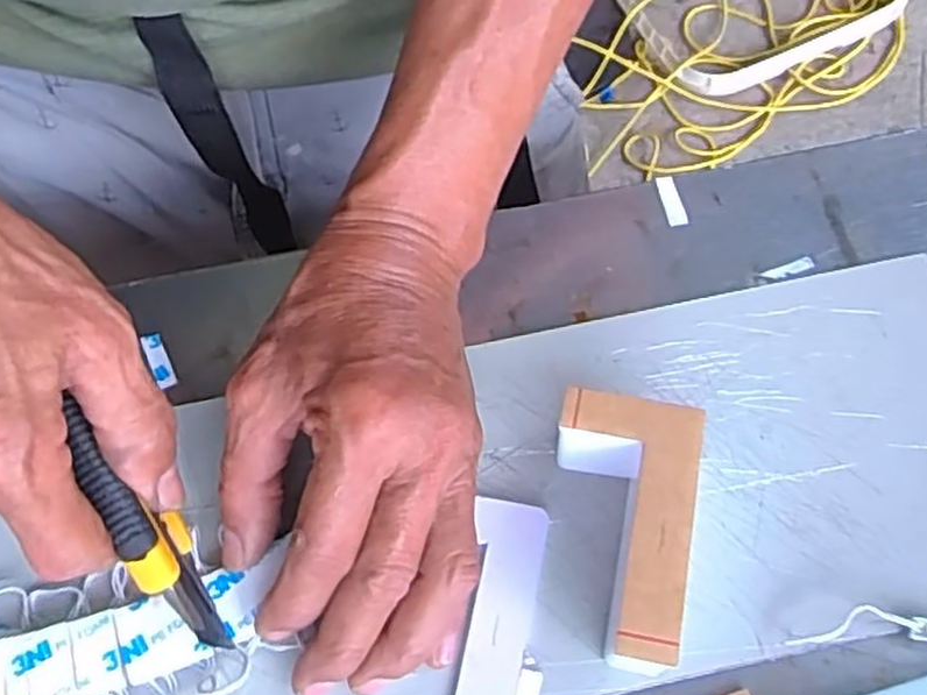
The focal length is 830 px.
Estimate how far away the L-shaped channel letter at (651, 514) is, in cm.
27.8
